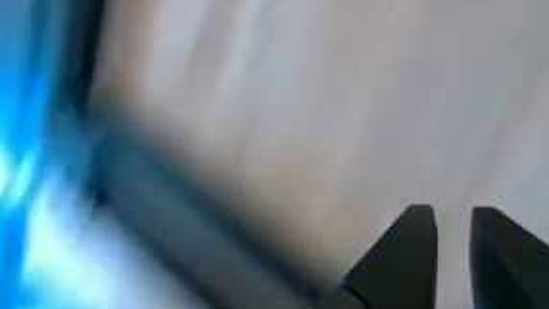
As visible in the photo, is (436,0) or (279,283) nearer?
(436,0)

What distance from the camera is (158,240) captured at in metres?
0.39

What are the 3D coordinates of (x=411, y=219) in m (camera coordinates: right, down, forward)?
(0.022, 0.011, 0.098)

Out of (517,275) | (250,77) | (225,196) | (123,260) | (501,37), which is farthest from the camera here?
(123,260)

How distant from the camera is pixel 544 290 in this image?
0.229ft

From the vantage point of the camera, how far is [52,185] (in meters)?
0.45

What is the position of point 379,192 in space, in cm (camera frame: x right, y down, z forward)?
(5.1, 1.8, 29.7)

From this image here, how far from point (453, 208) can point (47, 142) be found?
28.5cm

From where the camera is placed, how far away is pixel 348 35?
287 mm

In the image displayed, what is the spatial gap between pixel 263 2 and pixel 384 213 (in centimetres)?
12.1

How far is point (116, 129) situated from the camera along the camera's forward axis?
1.329 feet

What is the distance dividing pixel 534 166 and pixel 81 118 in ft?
0.93

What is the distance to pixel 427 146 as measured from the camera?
0.27 meters

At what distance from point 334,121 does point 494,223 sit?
212 mm

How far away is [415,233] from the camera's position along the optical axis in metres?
0.09

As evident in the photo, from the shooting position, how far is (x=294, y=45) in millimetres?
309

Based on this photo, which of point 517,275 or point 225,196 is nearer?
point 517,275

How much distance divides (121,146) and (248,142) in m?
0.09

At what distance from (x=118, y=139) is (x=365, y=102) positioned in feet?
0.57

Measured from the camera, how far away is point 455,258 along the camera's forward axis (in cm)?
27.7

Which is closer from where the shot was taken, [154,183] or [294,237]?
[294,237]

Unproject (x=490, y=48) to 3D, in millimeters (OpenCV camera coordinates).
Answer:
(88, -43, 242)

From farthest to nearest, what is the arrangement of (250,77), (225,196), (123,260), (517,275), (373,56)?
(123,260) > (225,196) > (250,77) > (373,56) > (517,275)
